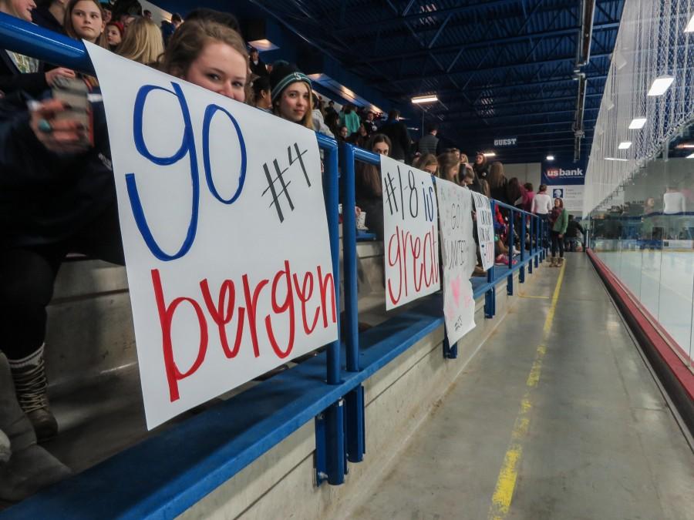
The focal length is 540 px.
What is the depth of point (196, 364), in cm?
93.7
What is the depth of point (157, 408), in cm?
85.4
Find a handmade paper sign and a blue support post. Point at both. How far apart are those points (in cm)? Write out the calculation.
Handmade paper sign: at (213, 235), depth ≈ 96.7 cm
Blue support post: at (335, 347), depth ≈ 141.5 cm
Difference in the image plane ≈ 34.5 cm
Depth difference = 141.5 - 96.7 = 44.8 cm
Straight-line distance = √(difference in the image plane² + depth difference²) = √(34.5² + 44.8²) = 56.5 cm
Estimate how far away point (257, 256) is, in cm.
107.6
